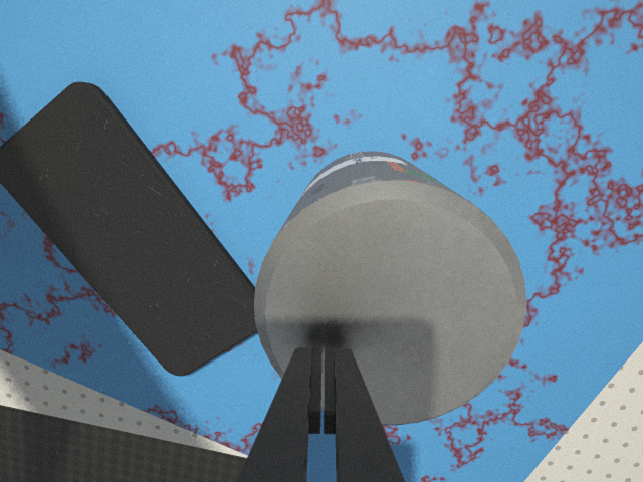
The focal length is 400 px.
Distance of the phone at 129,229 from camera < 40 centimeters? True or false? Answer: true
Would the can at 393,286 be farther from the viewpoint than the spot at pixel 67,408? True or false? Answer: false
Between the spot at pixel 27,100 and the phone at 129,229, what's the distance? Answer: The Euclidean distance from the spot at pixel 27,100 to the phone at 129,229 measures 8.2 centimeters.
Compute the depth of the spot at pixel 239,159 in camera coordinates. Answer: In this image, the depth of the spot at pixel 239,159 is roughly 20.5 centimeters.
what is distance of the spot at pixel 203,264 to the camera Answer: From where the picture was taken, the spot at pixel 203,264 is about 21.4 centimeters away.
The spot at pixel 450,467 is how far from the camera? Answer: The spot at pixel 450,467 is at a depth of 25.3 centimeters.
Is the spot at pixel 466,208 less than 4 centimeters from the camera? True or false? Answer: false
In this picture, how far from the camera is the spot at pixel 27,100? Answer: Seen from the camera, the spot at pixel 27,100 lies at a depth of 20.3 centimeters.
